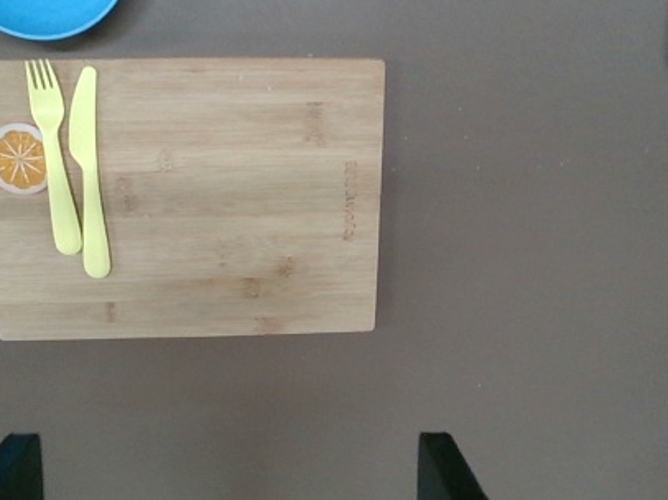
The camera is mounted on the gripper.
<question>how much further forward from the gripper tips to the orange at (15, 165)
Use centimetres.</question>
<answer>34.9</answer>
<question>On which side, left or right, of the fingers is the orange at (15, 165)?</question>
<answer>left</answer>
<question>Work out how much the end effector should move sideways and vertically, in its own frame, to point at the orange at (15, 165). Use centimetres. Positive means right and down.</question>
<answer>(-19.5, -6.5)</answer>
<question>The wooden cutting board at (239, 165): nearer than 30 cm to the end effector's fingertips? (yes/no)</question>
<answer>no</answer>
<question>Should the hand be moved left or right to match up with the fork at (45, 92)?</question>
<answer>left</answer>
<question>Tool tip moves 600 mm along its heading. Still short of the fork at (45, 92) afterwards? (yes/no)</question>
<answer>no</answer>
